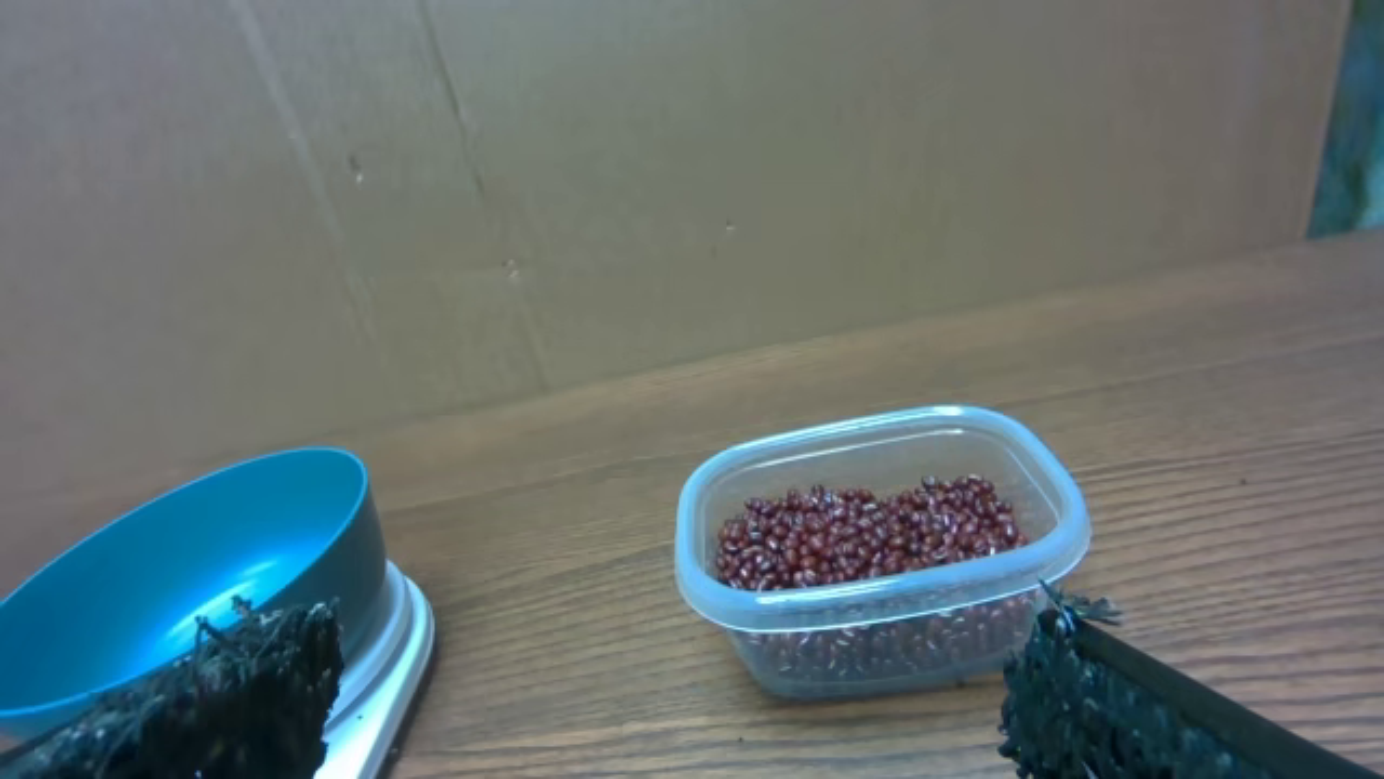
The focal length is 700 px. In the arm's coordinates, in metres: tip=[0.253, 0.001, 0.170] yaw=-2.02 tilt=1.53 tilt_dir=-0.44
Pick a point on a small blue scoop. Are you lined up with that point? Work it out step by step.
Small blue scoop: at (262, 533)
Where the gripper would land if lowered straight down: below the picture
Gap right in the picture ≈ -0.272 m
Gap up in the picture ≈ 0.243 m
Picture right, in the arm's axes = (cos(yaw), sin(yaw)) = (cos(-2.02), sin(-2.02)) = (-0.434, -0.901)
Picture up, in the arm's axes = (-sin(yaw), cos(yaw)) = (0.901, -0.434)
Move = gap right × picture right + gap up × picture up = -0.272 × (-0.434, -0.901) + 0.243 × (0.901, -0.434) = (0.337, 0.140) m
New position = tip + move = (0.253, 0.001) + (0.337, 0.140) = (0.590, 0.141) m
Distance to move = √(0.337² + 0.140²) = 0.365 m
Lined up (within 0.02 m)? 0.365 ≥ 0.02, so no
